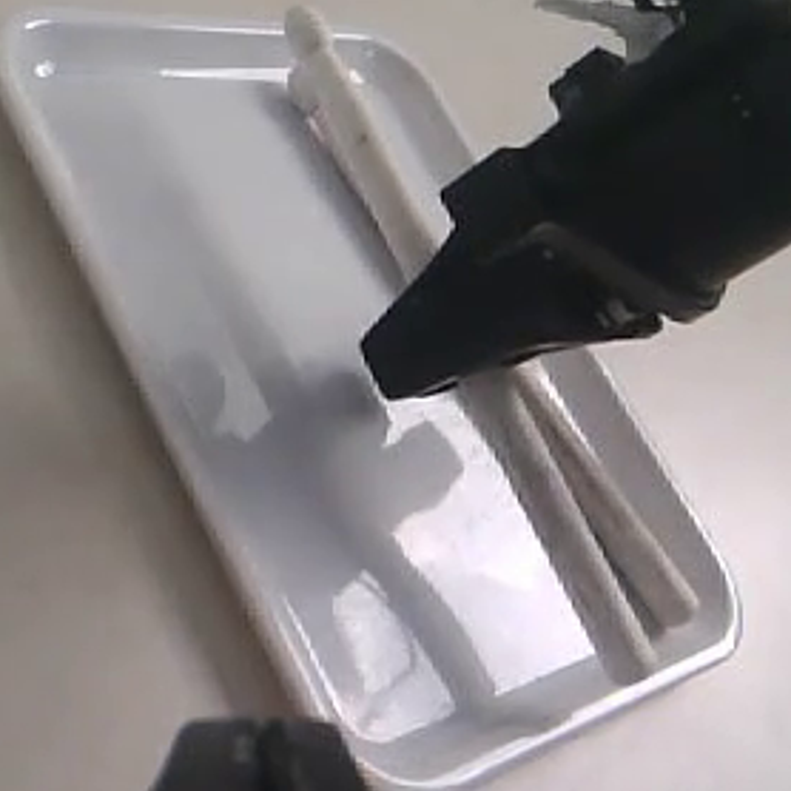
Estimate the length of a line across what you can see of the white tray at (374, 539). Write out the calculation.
Real size ~ 26.4 cm
Edges: (204, 23), (562, 739)
Size in the image = sqrt((562 - 204)**2 + (739 - 23)**2) = 801 px
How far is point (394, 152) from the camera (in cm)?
52.0
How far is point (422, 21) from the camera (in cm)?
59.3
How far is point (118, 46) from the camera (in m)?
0.461
